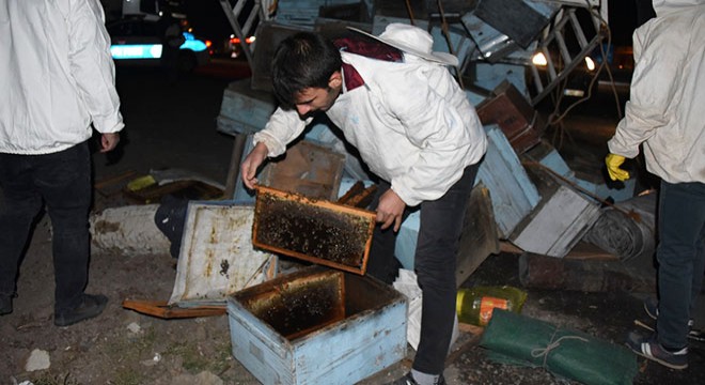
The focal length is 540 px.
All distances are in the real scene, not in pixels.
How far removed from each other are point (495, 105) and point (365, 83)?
257cm

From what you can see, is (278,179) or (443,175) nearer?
(443,175)

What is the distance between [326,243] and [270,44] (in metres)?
3.29

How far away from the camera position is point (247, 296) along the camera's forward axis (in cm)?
283

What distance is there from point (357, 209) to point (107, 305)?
74.6 inches

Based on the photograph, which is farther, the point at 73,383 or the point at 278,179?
the point at 278,179

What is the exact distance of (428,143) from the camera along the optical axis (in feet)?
7.41

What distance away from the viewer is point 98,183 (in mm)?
5098

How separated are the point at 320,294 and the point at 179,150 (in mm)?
4213

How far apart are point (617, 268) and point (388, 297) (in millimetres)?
2330

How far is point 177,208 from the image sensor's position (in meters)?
3.85

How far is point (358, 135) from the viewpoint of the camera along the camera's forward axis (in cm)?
248

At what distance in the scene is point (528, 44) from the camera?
215 inches

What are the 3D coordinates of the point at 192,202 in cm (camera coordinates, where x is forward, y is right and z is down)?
(334, -99, 6)

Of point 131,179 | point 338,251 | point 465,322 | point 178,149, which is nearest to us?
point 338,251

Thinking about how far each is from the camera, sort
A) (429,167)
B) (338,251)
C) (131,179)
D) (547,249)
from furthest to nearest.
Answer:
(131,179) > (547,249) > (338,251) > (429,167)

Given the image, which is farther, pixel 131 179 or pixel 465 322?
pixel 131 179

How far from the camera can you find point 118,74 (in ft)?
37.9

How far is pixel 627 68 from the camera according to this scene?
25625 millimetres

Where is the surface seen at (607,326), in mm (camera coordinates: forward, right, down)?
(3490, 1650, 868)

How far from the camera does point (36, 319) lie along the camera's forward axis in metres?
3.26

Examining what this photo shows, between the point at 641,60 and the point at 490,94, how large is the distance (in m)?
2.28

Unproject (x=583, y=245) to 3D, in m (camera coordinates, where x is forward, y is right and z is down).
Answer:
(4.54, 1.95, 0.45)
